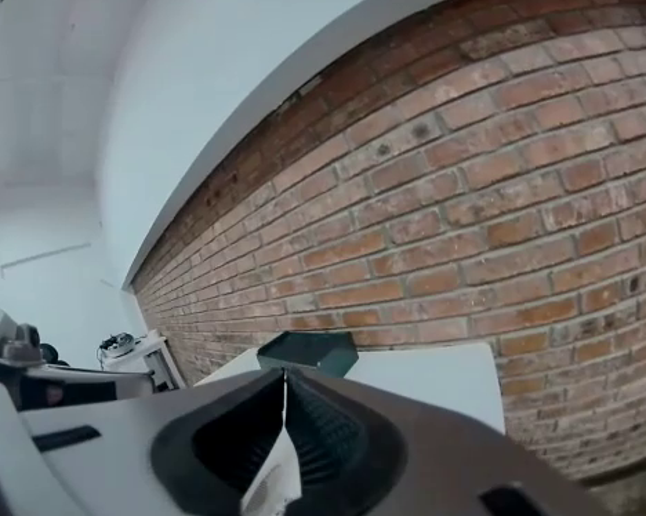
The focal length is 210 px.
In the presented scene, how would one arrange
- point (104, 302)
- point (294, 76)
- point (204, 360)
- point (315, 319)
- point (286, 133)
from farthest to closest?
point (104, 302)
point (204, 360)
point (315, 319)
point (286, 133)
point (294, 76)

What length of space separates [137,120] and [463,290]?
4.846 ft

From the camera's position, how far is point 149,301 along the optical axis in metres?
1.590

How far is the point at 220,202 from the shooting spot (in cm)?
71.7

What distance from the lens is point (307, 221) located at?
0.553m

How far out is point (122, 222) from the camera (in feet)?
3.720

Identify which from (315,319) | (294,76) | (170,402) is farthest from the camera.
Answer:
(315,319)

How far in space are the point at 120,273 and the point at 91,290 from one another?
0.797 m

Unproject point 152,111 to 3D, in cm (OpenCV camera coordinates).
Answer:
(-69.5, -65.5, 61.0)

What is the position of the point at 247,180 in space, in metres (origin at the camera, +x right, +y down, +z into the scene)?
(-0.236, -0.256, 0.625)

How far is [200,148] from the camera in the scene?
1.626 ft

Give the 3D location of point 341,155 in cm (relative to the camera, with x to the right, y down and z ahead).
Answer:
(4.9, -24.0, 47.1)

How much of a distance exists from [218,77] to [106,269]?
116.05 inches

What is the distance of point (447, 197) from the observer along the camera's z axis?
0.390m

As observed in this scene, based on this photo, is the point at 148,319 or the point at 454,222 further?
the point at 148,319

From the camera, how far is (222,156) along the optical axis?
58.1 cm

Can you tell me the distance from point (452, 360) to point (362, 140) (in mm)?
505

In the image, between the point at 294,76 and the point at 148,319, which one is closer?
the point at 294,76

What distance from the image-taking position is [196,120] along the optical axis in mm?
483

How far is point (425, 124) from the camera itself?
1.233 ft

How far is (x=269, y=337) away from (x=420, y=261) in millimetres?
575

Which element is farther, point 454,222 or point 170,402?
point 454,222

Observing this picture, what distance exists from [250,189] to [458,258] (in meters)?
0.596
